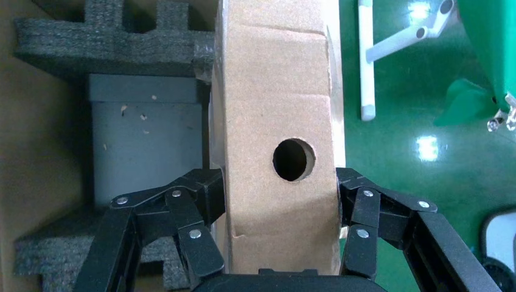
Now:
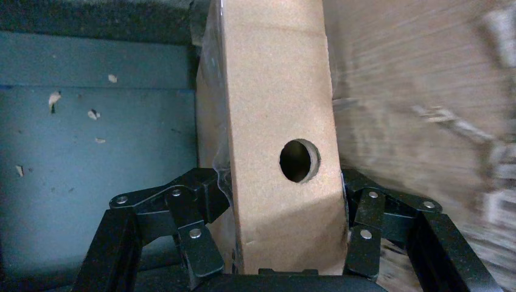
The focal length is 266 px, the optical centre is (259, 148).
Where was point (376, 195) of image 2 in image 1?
on the gripper
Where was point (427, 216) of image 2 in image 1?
on the gripper
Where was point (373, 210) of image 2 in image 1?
on the gripper
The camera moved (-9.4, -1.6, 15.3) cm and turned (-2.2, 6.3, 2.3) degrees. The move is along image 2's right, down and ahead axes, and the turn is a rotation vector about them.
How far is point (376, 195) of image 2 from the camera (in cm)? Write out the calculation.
Match in image 1: it moves with the camera, so can't triangulate
Estimated depth ≈ 11.4 cm
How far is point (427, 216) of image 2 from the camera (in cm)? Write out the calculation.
Match in image 1: it moves with the camera, so can't triangulate
Estimated depth ≈ 9.9 cm
